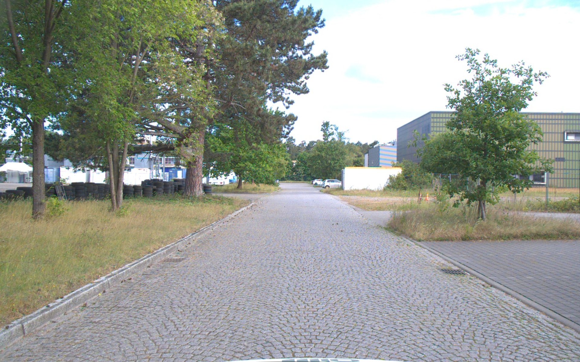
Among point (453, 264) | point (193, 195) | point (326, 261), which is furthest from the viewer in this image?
point (193, 195)

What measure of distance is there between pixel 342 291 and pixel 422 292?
3.84 ft

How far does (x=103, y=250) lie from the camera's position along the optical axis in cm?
897

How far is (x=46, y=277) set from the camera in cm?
662

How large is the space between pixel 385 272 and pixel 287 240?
4573 millimetres

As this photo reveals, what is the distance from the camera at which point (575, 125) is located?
66.3 meters

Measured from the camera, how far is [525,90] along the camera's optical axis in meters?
14.8

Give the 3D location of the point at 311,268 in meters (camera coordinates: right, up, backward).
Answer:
(0.30, -1.55, -8.75)

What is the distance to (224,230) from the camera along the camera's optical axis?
1574cm

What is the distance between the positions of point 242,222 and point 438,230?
301 inches

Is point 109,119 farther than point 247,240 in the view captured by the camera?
Yes

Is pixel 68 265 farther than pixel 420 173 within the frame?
No

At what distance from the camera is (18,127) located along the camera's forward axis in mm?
13570

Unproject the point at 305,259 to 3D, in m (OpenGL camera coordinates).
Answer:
(0.22, -1.57, -9.85)

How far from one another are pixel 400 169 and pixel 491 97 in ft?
124

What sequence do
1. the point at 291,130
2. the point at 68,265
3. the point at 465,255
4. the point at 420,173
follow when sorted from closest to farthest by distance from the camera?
the point at 68,265 → the point at 465,255 → the point at 291,130 → the point at 420,173

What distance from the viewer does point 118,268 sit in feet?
26.7

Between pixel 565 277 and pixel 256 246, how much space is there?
6.40m

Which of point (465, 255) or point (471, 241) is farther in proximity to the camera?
point (471, 241)

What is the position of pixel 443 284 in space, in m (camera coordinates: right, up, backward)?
(2.35, -1.59, -7.68)

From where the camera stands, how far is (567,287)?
7.73m

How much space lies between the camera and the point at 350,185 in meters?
52.5

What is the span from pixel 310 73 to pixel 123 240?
65.7 ft
